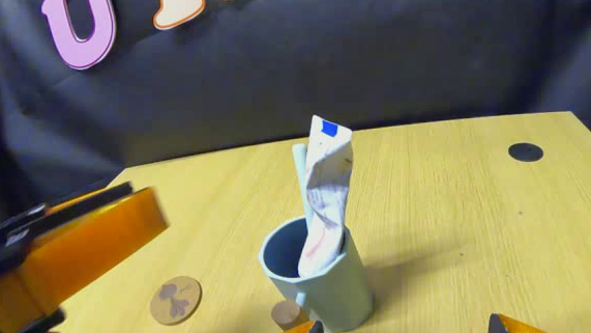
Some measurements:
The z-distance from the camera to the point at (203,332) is thirty centimetres.
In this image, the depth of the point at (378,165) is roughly forty-two centimetres.
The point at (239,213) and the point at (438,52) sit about thirty-eight centimetres from each other.
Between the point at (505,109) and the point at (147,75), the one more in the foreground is the point at (505,109).
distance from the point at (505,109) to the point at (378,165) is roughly twenty-four centimetres
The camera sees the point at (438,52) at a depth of forty-two centimetres.
